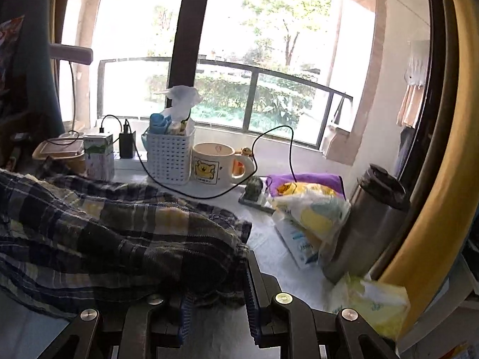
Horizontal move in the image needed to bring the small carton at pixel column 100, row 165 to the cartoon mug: right.
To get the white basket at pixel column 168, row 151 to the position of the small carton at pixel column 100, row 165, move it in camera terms 6.5 inches left, 0.9 inches down and 0.0 inches back.
